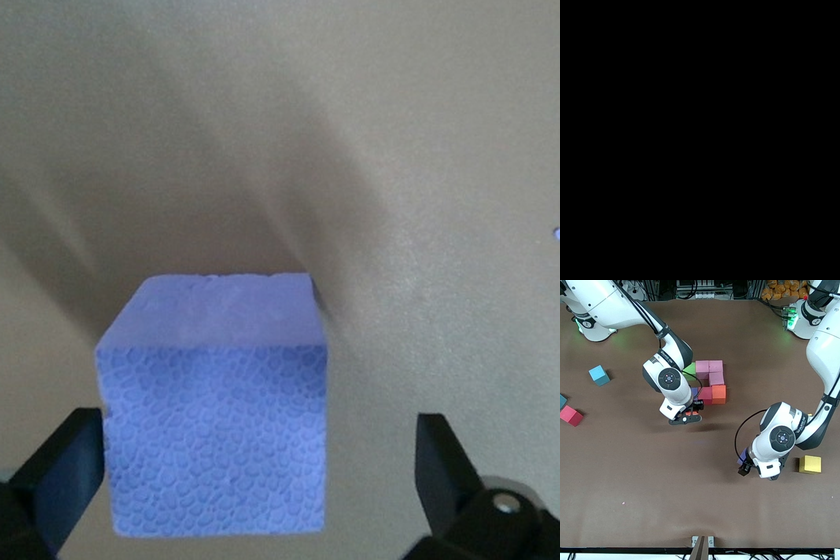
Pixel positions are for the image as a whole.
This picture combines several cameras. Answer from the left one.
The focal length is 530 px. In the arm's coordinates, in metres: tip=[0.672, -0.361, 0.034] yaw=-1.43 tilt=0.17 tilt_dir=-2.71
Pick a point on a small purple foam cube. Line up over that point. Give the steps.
Small purple foam cube: pixel (216, 405)
Where the gripper would land: (260, 440)
Offset right in the picture ≈ -0.010 m
Offset up in the picture ≈ 0.026 m
Picture right, in the arm's axes = (cos(yaw), sin(yaw)) = (cos(-1.43), sin(-1.43)) = (0.140, -0.990)
Picture up, in the arm's axes = (-sin(yaw), cos(yaw)) = (0.990, 0.140)
Move = offset right × picture right + offset up × picture up = -0.010 × (0.140, -0.990) + 0.026 × (0.990, 0.140) = (0.024, 0.014) m
Goal = tip + move = (0.672, -0.361) + (0.024, 0.014) = (0.696, -0.347) m
Length of the move = √(0.024² + 0.014²) = 0.028 m
Lined up to begin with (within 0.02 m)? 0.028 ≥ 0.02, so no
